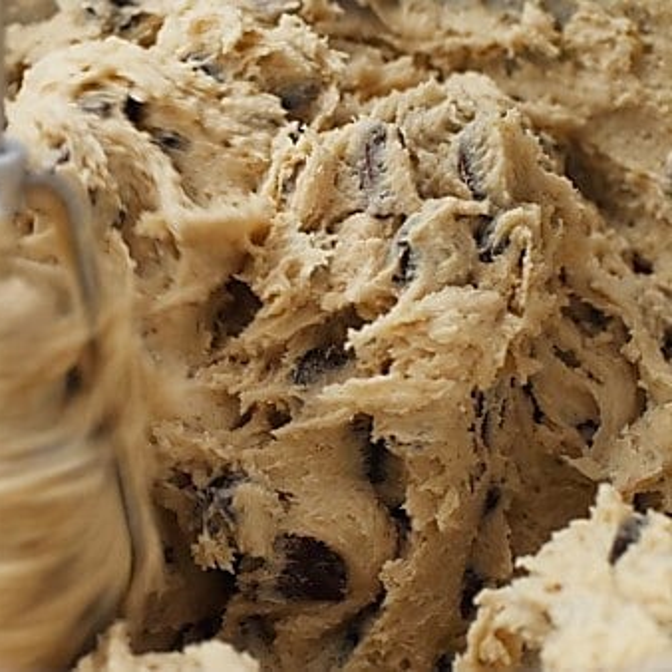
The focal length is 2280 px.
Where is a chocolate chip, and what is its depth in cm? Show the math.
Location: (311, 571)
Opposite edges: (277, 543), (344, 597)
Apparent size = sqrt((344 - 277)^2 + (597 - 543)^2) = 86 px
Physical size ≈ 1.2 cm
Depth = focal length * physical size / apparent size = 2280 * 1.2 / 86 = 31.8 cm
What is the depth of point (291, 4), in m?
0.37
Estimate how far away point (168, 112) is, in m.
0.33
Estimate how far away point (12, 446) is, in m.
0.27
